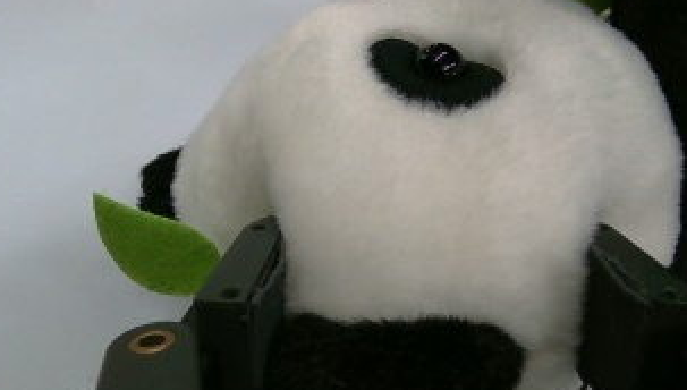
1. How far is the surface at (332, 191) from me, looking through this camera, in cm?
10.4 cm
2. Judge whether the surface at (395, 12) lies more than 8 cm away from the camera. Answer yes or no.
yes
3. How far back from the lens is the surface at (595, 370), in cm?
7.8 cm
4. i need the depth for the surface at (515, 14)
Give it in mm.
119 mm
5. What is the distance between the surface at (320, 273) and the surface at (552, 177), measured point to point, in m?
0.053 m
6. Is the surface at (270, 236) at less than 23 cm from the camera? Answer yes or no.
yes
